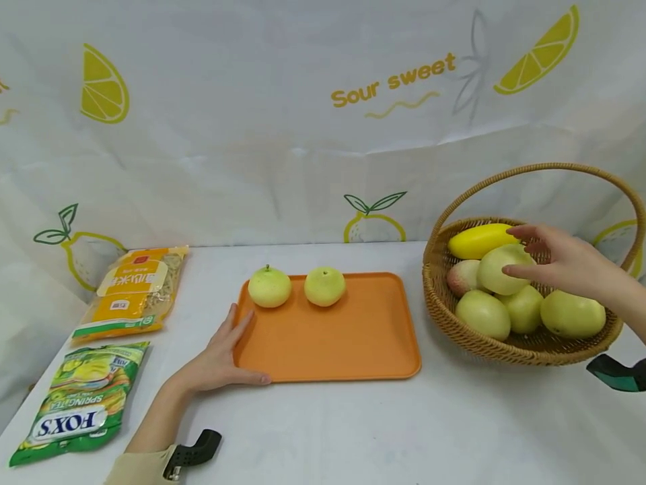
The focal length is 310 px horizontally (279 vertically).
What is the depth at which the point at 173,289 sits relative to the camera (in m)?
0.607

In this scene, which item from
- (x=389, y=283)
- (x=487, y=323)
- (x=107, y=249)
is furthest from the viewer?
(x=107, y=249)

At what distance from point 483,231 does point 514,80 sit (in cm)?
25.9

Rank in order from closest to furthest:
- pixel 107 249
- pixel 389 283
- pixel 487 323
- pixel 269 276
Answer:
1. pixel 487 323
2. pixel 269 276
3. pixel 389 283
4. pixel 107 249

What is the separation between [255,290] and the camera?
53.1cm

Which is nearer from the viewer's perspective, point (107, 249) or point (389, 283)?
point (389, 283)

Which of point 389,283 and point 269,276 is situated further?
point 389,283

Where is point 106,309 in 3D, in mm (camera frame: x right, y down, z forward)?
(-373, 129, 556)

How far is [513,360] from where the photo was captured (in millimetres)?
381

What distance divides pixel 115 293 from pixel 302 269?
345 millimetres

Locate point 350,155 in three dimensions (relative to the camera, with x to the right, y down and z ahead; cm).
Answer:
(4.5, -15.5, 50.0)

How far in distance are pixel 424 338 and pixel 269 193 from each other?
392 millimetres

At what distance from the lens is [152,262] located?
627 millimetres

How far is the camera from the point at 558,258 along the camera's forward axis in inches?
13.23

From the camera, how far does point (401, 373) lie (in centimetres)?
46.5

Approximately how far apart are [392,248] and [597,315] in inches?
13.20

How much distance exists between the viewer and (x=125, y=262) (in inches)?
25.20

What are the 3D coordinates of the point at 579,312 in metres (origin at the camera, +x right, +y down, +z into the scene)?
(0.332, 0.100, 0.396)

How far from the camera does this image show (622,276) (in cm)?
29.0

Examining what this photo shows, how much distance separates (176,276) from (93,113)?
32.6 cm

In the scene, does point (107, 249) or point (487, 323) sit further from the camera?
point (107, 249)

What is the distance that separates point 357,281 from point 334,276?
0.322ft

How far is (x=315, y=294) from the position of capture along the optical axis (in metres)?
0.526
